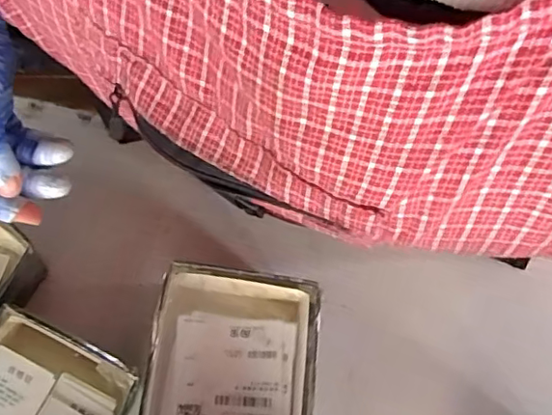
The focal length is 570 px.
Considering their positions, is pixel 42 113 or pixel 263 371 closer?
pixel 263 371

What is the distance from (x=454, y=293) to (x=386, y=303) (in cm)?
5.2

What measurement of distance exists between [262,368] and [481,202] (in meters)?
0.241

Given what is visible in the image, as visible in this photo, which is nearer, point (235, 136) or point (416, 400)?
point (235, 136)

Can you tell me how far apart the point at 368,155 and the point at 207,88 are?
7.2 centimetres

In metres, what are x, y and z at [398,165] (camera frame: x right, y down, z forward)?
(0.038, -0.013, 0.193)

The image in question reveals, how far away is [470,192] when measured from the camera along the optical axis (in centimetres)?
20.0

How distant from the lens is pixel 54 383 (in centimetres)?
35.7

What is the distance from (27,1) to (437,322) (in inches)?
13.81

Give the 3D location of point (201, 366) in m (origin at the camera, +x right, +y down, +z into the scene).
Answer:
(-0.054, 0.112, 0.395)

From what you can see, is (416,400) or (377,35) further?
(416,400)

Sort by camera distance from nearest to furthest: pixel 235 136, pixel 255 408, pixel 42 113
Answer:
pixel 235 136 < pixel 255 408 < pixel 42 113

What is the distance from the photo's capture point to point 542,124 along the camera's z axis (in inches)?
6.87

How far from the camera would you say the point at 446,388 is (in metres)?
0.427

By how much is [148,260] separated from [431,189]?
27.3cm

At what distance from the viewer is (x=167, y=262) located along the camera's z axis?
426mm

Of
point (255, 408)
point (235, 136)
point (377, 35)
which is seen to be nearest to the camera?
point (377, 35)

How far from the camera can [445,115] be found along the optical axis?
17.5 centimetres

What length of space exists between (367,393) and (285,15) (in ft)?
1.045

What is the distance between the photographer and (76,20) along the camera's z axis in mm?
242

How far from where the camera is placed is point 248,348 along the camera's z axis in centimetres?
40.6

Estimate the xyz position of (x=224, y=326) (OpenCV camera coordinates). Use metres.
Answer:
(-0.039, 0.087, 0.409)

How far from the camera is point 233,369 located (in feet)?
1.311
